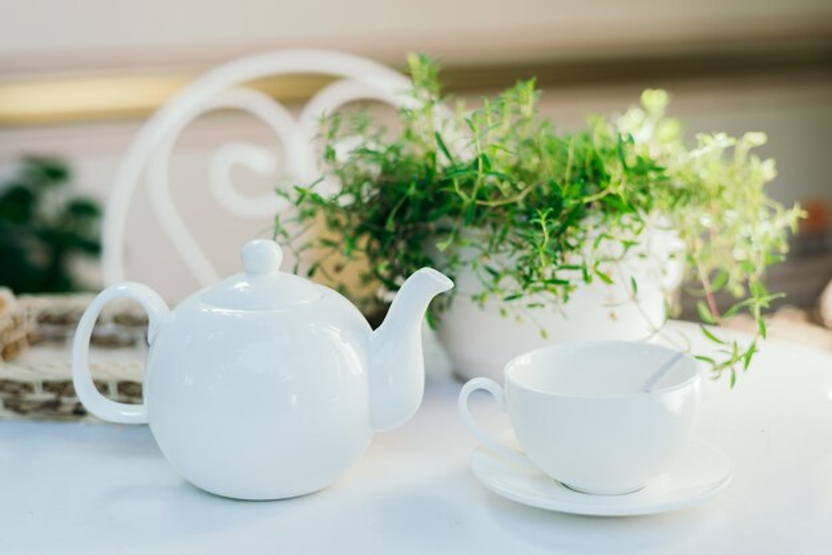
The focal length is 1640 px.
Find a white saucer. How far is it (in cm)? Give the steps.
Pixel: (646, 501)
Edge pixels: (479, 479), (726, 485)
Span in pixels = √((726 − 479)² + (485 − 479)²) = 247 px
True span ≈ 14.4 cm
Depth = focal length × true span ÷ span in pixels = 1640 × 14.4 ÷ 247 = 95.6 cm
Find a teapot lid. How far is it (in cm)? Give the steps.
Pixel: (262, 283)
Edge pixels: (205, 291), (319, 288)
Span in pixels = √((319 − 205)² + (291 − 288)²) = 114 px
True span ≈ 6.8 cm
Depth = focal length × true span ÷ span in pixels = 1640 × 6.8 ÷ 114 = 97.8 cm
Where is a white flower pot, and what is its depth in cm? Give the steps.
Pixel: (560, 323)
Edge pixels: (443, 344), (677, 286)
Span in pixels = √((677 − 443)² + (344 − 286)²) = 241 px
True span ≈ 16.8 cm
Depth = focal length × true span ÷ span in pixels = 1640 × 16.8 ÷ 241 = 114.3 cm
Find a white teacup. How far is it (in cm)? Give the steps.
Pixel: (596, 413)
Edge pixels: (460, 410), (694, 413)
Span in pixels = √((694 − 460)² + (413 − 410)²) = 234 px
True span ≈ 13.3 cm
Depth = focal length × true span ÷ span in pixels = 1640 × 13.3 ÷ 234 = 93.2 cm
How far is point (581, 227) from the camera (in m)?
1.080
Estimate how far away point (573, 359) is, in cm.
100.9
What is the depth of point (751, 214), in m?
1.146
